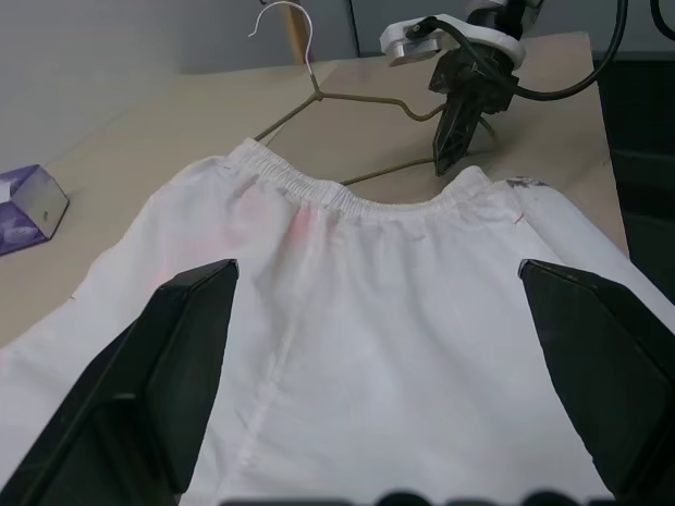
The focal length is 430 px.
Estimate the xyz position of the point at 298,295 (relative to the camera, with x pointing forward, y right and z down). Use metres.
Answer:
(0.301, -0.027, 0.030)

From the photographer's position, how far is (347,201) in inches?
14.35

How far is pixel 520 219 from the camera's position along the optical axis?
0.948 ft

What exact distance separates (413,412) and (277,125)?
1.480 ft

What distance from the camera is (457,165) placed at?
0.413m

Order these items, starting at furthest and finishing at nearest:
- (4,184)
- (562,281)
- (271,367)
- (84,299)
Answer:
(4,184)
(84,299)
(271,367)
(562,281)

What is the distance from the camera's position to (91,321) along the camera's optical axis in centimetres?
31.7

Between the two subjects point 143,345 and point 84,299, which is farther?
point 84,299

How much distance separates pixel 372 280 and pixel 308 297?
46 millimetres

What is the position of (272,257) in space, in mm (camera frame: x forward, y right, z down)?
(329, -50, 3)

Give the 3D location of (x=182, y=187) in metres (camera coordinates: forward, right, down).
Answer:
(0.371, -0.136, -0.057)

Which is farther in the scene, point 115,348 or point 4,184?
point 4,184

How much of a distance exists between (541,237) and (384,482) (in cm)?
17.9

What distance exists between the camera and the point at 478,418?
0.693 ft

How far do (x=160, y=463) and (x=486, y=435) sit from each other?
0.179m

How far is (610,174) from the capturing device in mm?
355

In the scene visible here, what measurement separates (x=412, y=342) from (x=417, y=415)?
46 millimetres

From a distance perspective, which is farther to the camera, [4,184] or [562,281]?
[4,184]

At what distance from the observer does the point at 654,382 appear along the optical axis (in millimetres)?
62

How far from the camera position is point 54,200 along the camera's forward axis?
1.658ft

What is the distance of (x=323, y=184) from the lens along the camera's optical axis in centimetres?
37.0

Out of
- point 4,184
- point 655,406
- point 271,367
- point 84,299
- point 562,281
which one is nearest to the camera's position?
point 655,406
